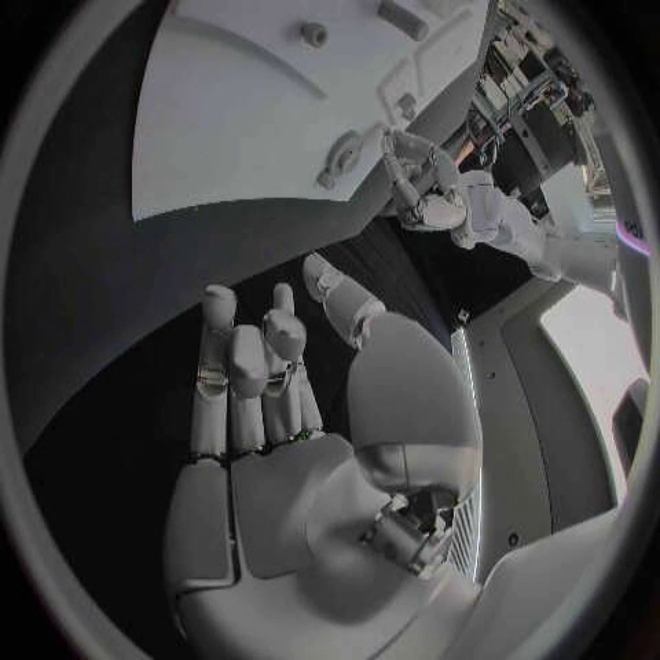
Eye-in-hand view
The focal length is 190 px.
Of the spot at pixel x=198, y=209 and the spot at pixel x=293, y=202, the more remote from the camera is the spot at pixel x=293, y=202.
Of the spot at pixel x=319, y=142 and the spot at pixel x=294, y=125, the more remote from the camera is the spot at pixel x=319, y=142.
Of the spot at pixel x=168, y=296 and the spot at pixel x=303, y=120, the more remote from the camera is the spot at pixel x=168, y=296.
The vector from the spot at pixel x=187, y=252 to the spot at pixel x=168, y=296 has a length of 60 mm.
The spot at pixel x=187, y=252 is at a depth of 163 mm.
